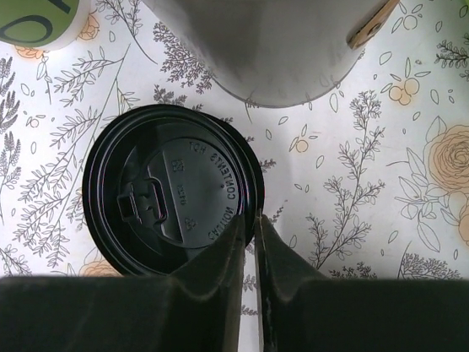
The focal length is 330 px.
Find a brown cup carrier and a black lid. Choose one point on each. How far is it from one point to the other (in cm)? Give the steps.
Brown cup carrier: pixel (365, 34), depth ≈ 11.6 cm
Black lid: pixel (170, 173), depth ≈ 17.4 cm
Difference across the image ≈ 9.6 cm
Depth difference = 17.4 − 11.6 = 5.8 cm
Distance = √(difference across the image² + depth difference²) = √(9.6² + 5.8²) = 11.2 cm
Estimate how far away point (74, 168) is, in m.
0.220
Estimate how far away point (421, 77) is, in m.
0.191
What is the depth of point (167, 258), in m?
0.181
